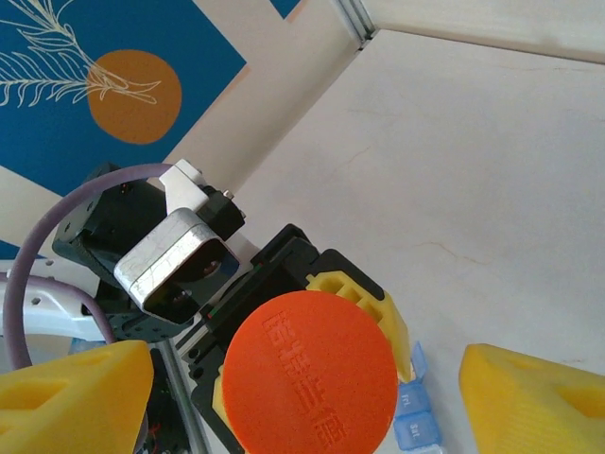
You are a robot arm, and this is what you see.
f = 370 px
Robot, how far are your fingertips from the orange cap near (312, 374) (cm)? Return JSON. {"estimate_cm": 1.1}
